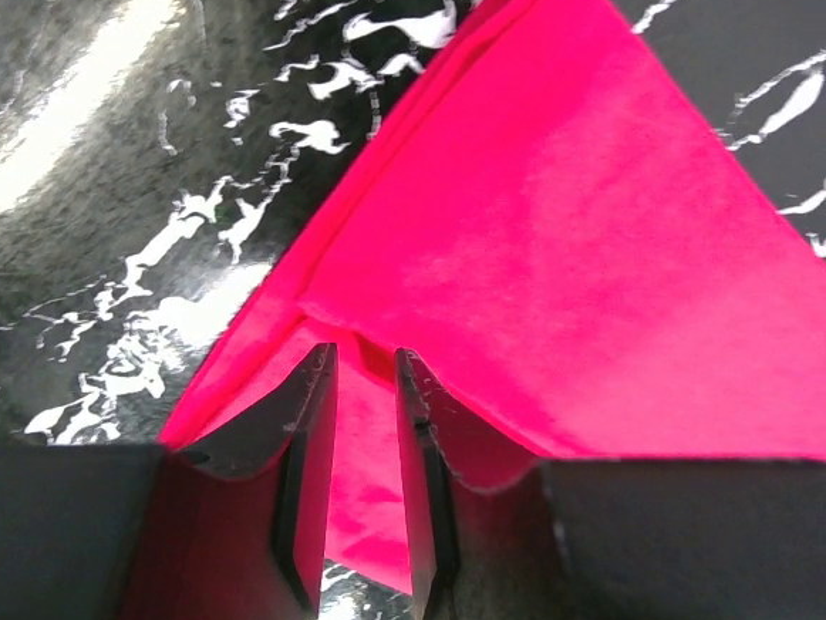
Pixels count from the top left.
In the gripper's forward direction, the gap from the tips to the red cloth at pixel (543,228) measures 3 in.
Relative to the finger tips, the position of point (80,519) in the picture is lower.
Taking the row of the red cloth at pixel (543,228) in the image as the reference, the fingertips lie below it.
